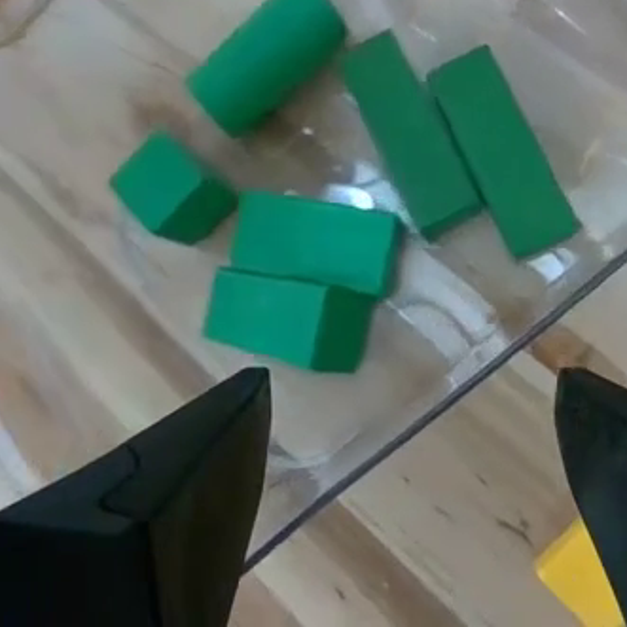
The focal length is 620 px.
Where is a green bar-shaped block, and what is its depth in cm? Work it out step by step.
Pixel: (404, 122)
Edges: (366, 42), (452, 225)
Span in pixels = sqrt((452 - 366)^2 + (225 - 42)^2) = 202 px
Actual span: about 7.7 cm
Distance = focal length * actual span / span in pixels = 620 * 7.7 / 202 = 23.6 cm
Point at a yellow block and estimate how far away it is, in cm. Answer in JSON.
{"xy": [573, 576], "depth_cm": 19.7}
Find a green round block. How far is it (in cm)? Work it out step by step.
Pixel: (281, 46)
Edges: (211, 116), (328, 1)
Span in pixels = sqrt((328 - 211)^2 + (116 - 1)^2) = 164 px
Actual span: about 6.0 cm
Distance = focal length * actual span / span in pixels = 620 * 6.0 / 164 = 22.7 cm
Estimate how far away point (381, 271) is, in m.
0.218
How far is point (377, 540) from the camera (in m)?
0.226
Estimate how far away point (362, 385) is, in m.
0.234
